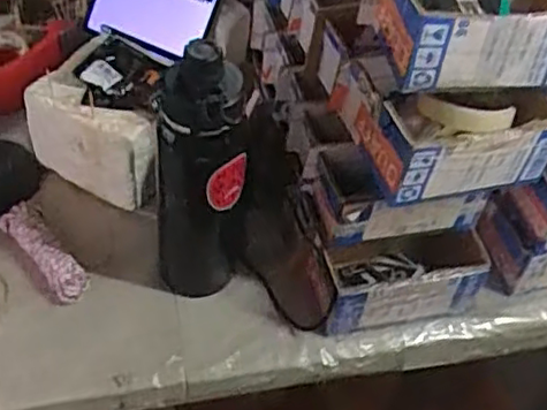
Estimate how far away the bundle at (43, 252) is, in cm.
73.9
